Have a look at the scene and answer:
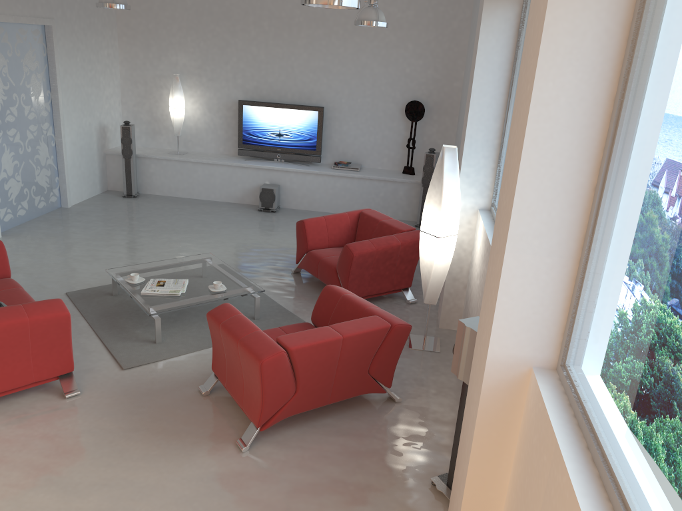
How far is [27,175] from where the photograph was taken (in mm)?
7736

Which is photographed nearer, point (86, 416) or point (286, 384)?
point (286, 384)

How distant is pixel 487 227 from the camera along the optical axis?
15.4 feet

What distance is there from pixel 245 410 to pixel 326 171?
569 centimetres

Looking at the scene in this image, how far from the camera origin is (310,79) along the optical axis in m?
9.25

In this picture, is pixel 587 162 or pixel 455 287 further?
pixel 455 287

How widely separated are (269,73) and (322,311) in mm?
5830

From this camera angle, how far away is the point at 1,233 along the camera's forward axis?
24.0 ft

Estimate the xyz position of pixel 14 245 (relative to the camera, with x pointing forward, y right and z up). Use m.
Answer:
(6.95, -3.84, 0.11)

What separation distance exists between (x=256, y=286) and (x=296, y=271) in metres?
1.21

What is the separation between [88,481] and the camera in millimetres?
3425

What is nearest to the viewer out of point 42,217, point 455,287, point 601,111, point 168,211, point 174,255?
point 601,111

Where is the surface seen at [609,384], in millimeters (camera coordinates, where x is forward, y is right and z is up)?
(2019, 919, -443)

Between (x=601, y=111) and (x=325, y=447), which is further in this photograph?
(x=325, y=447)

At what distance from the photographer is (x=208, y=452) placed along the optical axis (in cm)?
374

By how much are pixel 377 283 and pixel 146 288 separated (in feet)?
7.23

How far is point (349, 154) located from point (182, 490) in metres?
6.91

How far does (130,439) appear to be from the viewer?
3802 millimetres

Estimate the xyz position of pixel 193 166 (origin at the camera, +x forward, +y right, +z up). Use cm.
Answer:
(934, -233, 141)

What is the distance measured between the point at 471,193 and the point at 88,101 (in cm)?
635

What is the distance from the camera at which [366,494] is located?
3478 millimetres

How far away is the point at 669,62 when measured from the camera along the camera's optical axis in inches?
71.6

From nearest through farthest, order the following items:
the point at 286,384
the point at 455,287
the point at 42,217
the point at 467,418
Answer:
the point at 467,418
the point at 286,384
the point at 455,287
the point at 42,217
